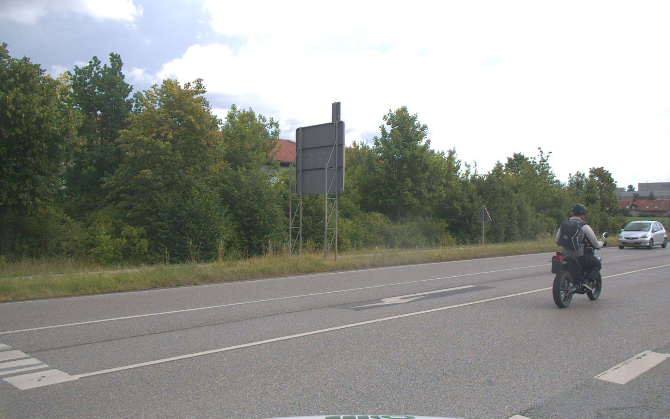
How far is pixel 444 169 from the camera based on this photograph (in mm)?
35269

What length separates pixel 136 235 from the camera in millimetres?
21434

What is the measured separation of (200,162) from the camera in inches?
986

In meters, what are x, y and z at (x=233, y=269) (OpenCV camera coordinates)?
(-3.02, 1.70, 15.93)

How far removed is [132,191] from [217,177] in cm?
419

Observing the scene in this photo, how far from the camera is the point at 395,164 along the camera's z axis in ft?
113

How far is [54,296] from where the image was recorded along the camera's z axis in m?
12.1

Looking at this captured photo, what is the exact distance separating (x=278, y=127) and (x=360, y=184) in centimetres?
607

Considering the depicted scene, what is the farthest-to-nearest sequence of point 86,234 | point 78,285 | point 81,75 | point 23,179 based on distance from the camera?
point 81,75 → point 86,234 → point 23,179 → point 78,285

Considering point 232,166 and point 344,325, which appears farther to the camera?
point 232,166

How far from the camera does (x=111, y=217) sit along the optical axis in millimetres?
24221

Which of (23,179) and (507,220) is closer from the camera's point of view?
(23,179)

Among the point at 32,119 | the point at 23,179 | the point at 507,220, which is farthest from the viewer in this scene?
the point at 507,220

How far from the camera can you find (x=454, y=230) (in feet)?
124

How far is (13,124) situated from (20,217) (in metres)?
5.02

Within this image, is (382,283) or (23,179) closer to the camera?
(382,283)

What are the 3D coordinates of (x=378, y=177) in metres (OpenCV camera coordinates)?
(2.39, -1.72, 35.35)

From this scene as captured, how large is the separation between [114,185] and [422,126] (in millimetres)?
19729

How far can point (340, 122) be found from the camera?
19851 millimetres

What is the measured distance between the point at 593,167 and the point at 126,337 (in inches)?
2344

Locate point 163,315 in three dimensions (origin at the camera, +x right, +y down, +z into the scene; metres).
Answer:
(-3.02, 1.77, 9.62)

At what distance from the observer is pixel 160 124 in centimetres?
2432

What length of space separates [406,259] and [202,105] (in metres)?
12.2
